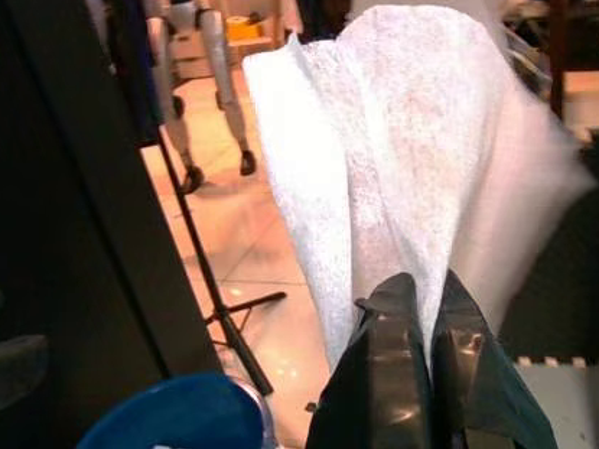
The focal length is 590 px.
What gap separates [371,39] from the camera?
5.08 inches

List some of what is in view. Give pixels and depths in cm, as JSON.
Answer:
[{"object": "white paper tissue", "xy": [400, 162], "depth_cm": 11.1}]

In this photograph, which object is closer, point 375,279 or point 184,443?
point 375,279

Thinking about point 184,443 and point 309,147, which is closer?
point 309,147

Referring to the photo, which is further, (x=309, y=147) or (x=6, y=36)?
(x=6, y=36)

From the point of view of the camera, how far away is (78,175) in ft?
3.142

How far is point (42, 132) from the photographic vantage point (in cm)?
89.7

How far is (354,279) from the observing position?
0.103 metres

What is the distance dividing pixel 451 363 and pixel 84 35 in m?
1.033

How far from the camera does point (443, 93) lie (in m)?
0.121

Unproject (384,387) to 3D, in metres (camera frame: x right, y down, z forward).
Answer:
(0.010, 0.019, 0.067)

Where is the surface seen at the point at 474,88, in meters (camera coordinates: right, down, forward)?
(0.038, -0.029, 0.124)

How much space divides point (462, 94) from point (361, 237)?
0.042m

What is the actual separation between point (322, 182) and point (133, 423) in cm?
89.1

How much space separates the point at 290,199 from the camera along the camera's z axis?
0.111 metres

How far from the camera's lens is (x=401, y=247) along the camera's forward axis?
102 mm

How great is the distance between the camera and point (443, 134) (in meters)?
0.115

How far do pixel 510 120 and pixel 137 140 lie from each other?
1.032 m
